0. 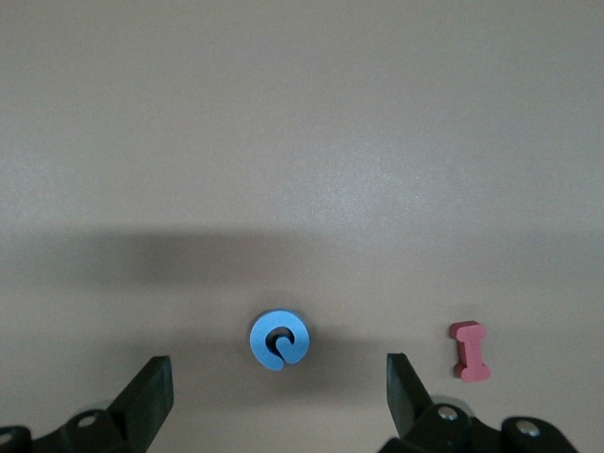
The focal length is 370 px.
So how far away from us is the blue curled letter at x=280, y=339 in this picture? Approx. 197 millimetres.
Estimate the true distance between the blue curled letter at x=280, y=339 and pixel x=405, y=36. Approx. 183 millimetres.
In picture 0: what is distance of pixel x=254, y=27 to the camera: Approx. 199 millimetres.
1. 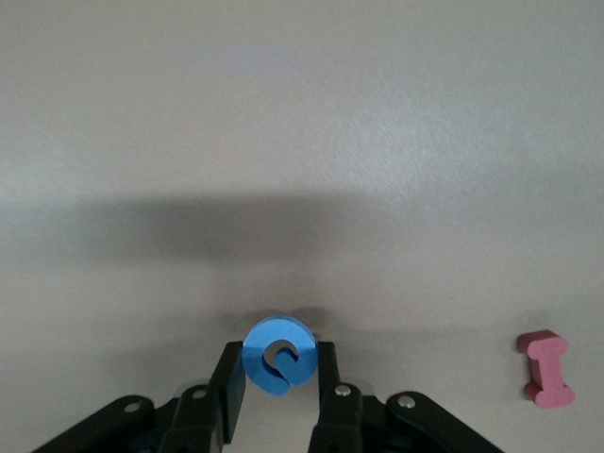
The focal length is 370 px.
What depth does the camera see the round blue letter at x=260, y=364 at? Approx. 149 millimetres.
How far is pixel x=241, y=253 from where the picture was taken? Approx. 160 millimetres.
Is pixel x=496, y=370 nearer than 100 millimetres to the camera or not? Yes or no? No.
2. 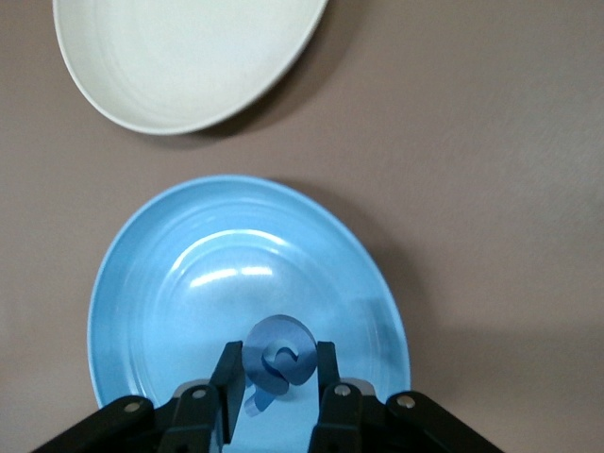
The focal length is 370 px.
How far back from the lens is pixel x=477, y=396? Approx. 181 millimetres.
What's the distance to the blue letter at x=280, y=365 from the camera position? Approx. 143 millimetres.
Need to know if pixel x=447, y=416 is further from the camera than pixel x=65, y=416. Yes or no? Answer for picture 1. No.
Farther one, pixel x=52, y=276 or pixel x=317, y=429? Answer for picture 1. Pixel x=52, y=276.
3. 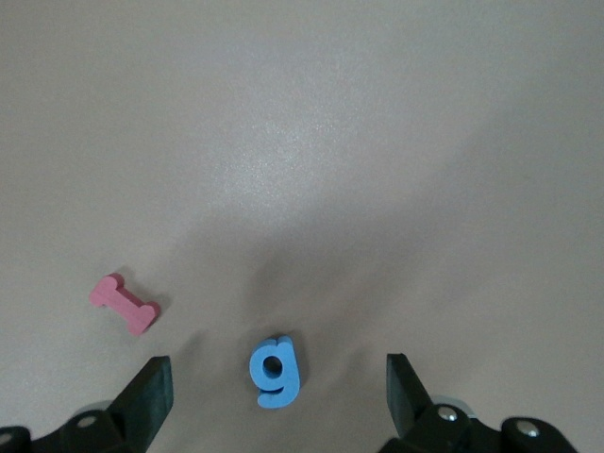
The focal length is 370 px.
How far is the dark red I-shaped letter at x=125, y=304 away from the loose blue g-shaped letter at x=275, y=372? Approx. 82 millimetres.
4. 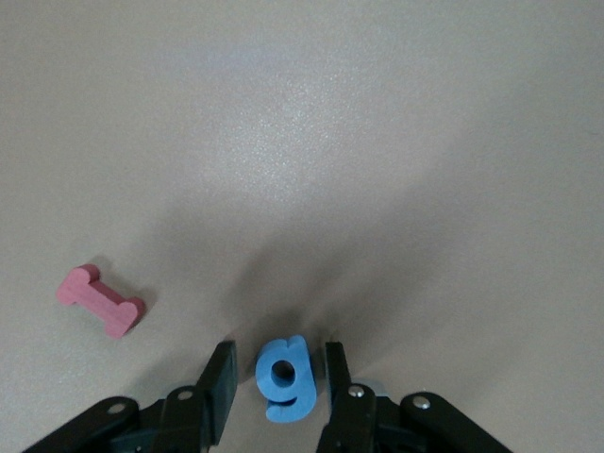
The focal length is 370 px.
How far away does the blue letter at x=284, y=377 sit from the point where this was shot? Approx. 157 millimetres.
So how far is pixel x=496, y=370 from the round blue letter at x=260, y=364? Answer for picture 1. Approx. 106 millimetres.
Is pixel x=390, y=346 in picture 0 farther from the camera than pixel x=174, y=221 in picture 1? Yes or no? Yes.
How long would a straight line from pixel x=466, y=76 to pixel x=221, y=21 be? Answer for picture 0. Approx. 141 millimetres.
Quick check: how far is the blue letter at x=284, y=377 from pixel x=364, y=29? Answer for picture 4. Approx. 150 millimetres.
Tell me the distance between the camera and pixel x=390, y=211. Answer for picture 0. Approx. 206 millimetres.
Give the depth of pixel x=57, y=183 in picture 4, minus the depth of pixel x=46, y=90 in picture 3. -32 millimetres.
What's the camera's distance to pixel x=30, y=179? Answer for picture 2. Approx. 287 millimetres.
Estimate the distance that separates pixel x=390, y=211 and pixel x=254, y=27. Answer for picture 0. Approx. 126 millimetres.
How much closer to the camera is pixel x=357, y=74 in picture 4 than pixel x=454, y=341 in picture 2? 34 millimetres.
